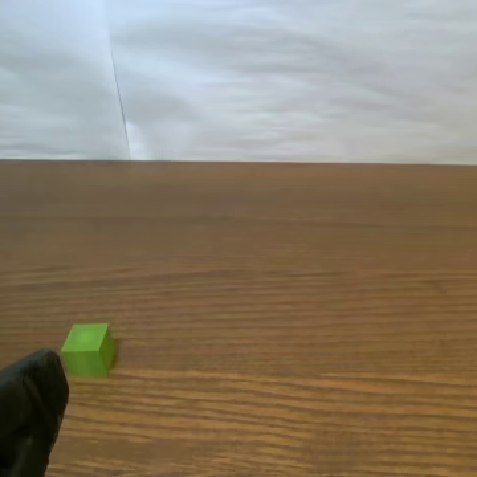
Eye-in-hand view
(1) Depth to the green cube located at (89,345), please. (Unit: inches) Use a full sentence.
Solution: Looking through the camera, the green cube located at (89,345) is about 11.6 inches away.
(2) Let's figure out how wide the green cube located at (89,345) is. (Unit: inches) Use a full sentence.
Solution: To fit around the green cube located at (89,345), the fingers should spread 1.4 inches.
